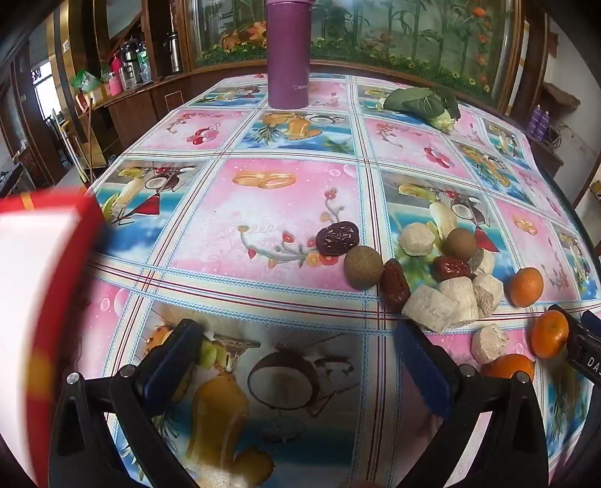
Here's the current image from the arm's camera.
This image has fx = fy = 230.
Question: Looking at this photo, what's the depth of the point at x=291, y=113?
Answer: ~28.2 centimetres

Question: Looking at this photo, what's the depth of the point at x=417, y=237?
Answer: ~13.4 centimetres

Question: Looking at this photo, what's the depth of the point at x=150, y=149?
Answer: ~22.3 centimetres

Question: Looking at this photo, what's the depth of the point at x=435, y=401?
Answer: ~6.1 centimetres

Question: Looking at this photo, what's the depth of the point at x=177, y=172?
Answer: ~19.7 centimetres

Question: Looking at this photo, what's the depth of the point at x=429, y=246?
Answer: ~13.2 centimetres

